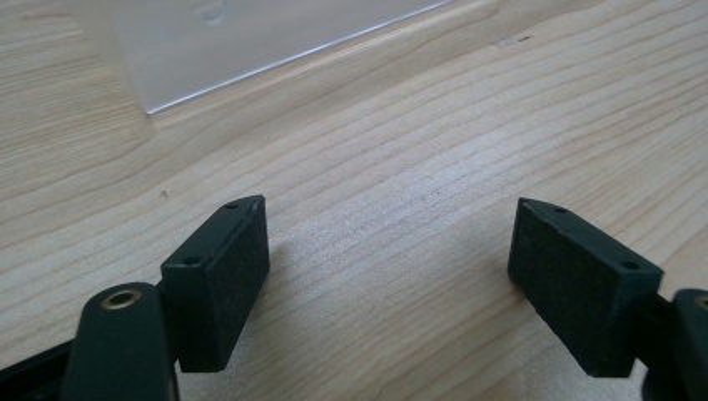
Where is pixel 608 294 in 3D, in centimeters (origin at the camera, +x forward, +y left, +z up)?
(7.5, -5.3, -2.0)

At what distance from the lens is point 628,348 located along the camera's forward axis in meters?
0.076

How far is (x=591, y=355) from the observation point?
8.0 centimetres

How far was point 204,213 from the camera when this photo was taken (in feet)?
0.486

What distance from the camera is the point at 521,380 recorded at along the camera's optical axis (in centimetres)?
12.7

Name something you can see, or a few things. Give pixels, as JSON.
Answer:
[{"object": "clear plastic sheet", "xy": [234, 40]}]

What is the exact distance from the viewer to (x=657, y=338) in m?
0.069

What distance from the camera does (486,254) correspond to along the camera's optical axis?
15.1 centimetres

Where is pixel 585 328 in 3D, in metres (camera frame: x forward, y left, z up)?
(0.082, -0.053, -0.029)

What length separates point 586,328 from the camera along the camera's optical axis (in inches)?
3.21

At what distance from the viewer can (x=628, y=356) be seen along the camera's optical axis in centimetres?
7.6
